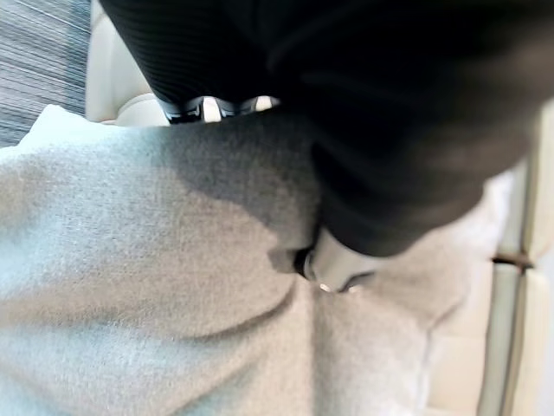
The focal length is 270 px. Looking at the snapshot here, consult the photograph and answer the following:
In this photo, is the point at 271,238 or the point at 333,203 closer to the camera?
the point at 333,203

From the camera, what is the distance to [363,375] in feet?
0.354

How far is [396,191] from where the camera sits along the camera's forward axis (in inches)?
2.44

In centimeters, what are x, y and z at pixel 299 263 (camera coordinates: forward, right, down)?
(10.5, 0.7, 1.5)

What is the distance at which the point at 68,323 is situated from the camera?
9.4cm

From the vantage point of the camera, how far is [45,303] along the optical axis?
0.303 feet

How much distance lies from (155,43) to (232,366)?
0.100 m

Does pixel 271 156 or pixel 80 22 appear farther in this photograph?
pixel 80 22

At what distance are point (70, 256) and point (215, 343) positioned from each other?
0.176 ft

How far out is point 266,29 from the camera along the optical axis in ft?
0.190

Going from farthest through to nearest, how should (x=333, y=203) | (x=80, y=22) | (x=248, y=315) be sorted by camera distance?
(x=80, y=22)
(x=248, y=315)
(x=333, y=203)

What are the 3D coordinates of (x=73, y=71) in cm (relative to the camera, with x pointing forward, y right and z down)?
(55.3, -42.5, -31.1)

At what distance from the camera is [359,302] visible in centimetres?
11.1

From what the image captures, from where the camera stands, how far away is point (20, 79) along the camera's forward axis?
497 millimetres

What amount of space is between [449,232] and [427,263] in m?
0.015

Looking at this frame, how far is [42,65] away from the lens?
1.698 ft

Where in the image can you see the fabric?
[174, 285]

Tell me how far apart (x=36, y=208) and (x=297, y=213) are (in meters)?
0.084
